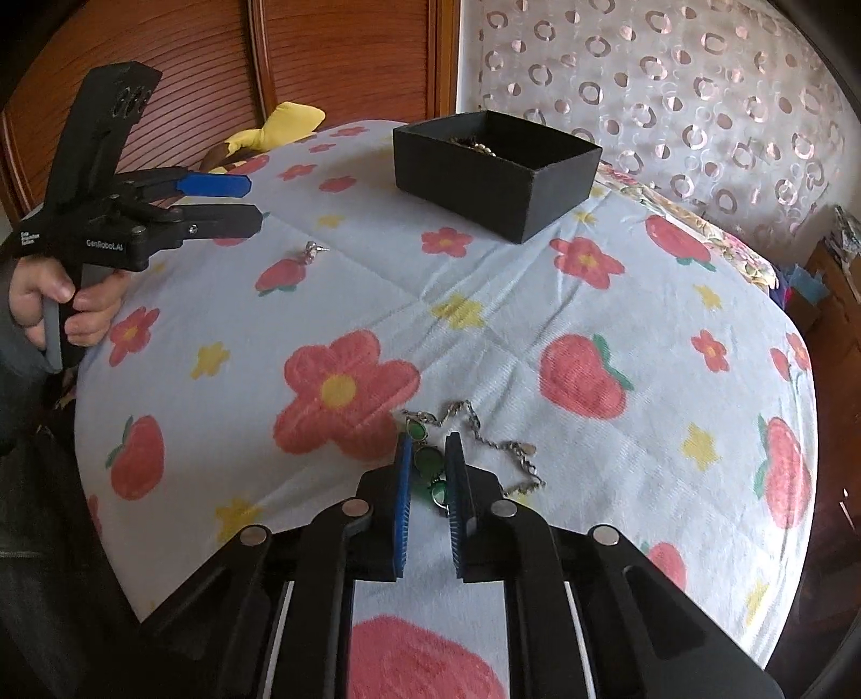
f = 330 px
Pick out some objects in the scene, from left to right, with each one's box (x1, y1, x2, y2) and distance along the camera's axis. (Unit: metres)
1. yellow plush toy: [225, 102, 325, 155], 0.528 m
2. black box: [393, 111, 602, 243], 0.172 m
3. gold jewelry: [402, 400, 546, 497], 0.127 m

